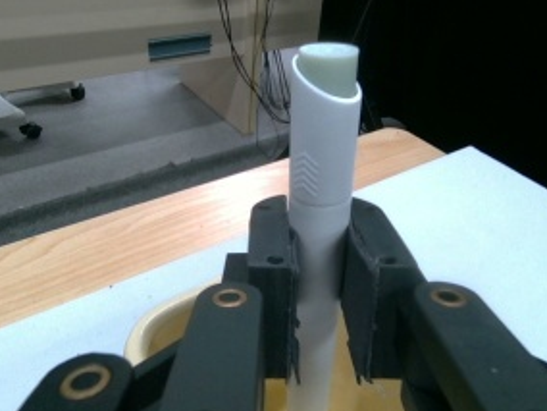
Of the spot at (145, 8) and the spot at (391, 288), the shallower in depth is the spot at (391, 288).
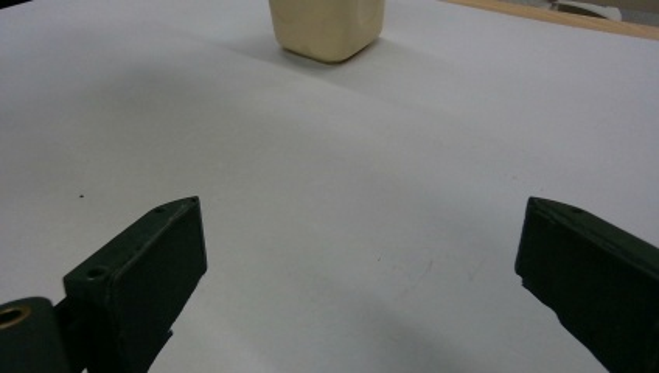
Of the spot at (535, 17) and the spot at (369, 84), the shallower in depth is the spot at (369, 84).
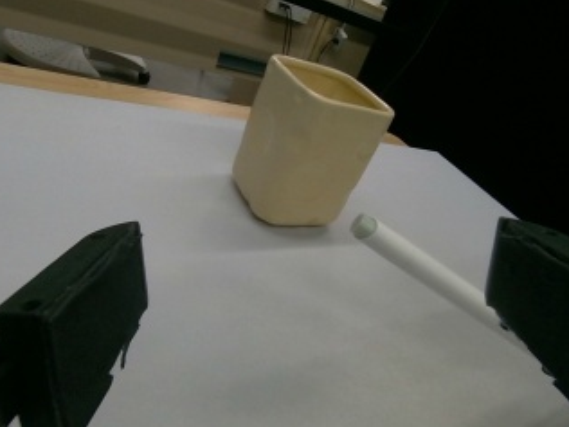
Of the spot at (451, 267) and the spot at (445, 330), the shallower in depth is the spot at (445, 330).
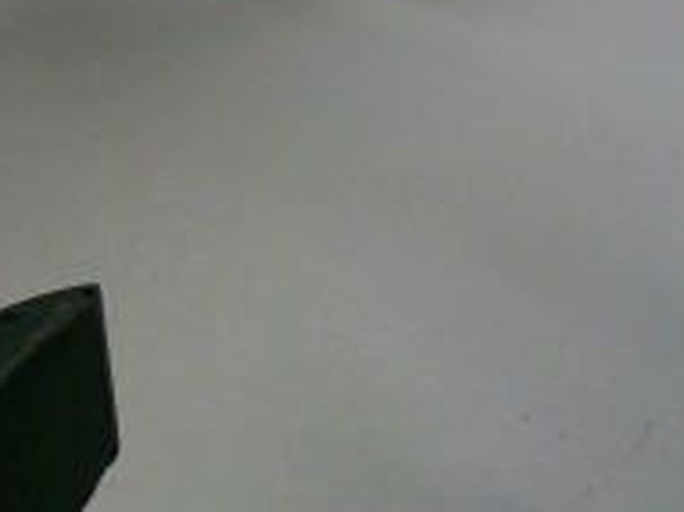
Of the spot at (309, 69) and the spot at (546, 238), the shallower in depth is the spot at (546, 238).
